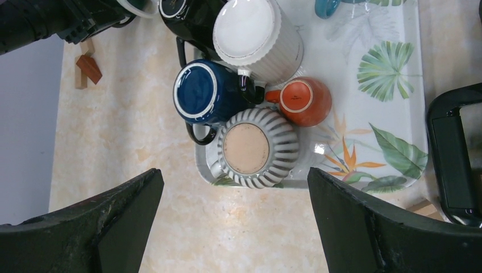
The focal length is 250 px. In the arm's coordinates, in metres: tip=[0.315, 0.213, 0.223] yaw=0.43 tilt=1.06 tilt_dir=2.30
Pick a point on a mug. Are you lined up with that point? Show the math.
Mug: at (303, 98)
Where the gripper would land if it went straight down: (308, 169)
Gap right in the image ≈ 0.011 m (measured in the arm's xy plane; from this camera angle, the point appears left of the landing spot)
Gap up in the image ≈ 0.081 m
Image right, in the arm's axes = (cos(yaw), sin(yaw)) = (cos(0.43), sin(0.43)) = (0.909, 0.417)
Image up, in the arm's axes = (-sin(yaw), cos(yaw)) = (-0.417, 0.909)
Move = gap right * image right + gap up * image up = 0.011 * (0.909, 0.417) + 0.081 * (-0.417, 0.909) = (-0.024, 0.078) m
New position = tip + move = (0.315, 0.213) + (-0.024, 0.078) = (0.291, 0.291) m
Length of the move = sqrt((-0.024)^2 + 0.078^2) = 0.082 m
Lined up (within 0.02 m)? 0.082 >= 0.02, so no
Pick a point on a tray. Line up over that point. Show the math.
Tray: at (365, 145)
Where the gripper would land if it went straight down: (308, 169)
Gap right in the image ≈ 0.071 m
Gap up in the image ≈ 0.030 m
Image right, in the arm's axes = (cos(yaw), sin(yaw)) = (cos(0.43), sin(0.43)) = (0.909, 0.417)
Image up, in the arm's axes = (-sin(yaw), cos(yaw)) = (-0.417, 0.909)
Move = gap right * image right + gap up * image up = 0.071 * (0.909, 0.417) + 0.030 * (-0.417, 0.909) = (0.052, 0.057) m
New position = tip + move = (0.315, 0.213) + (0.052, 0.057) = (0.367, 0.270) m
Length of the move = sqrt(0.052^2 + 0.057^2) = 0.077 m
Lined up already (within 0.02 m)? 0.077 >= 0.02, so no
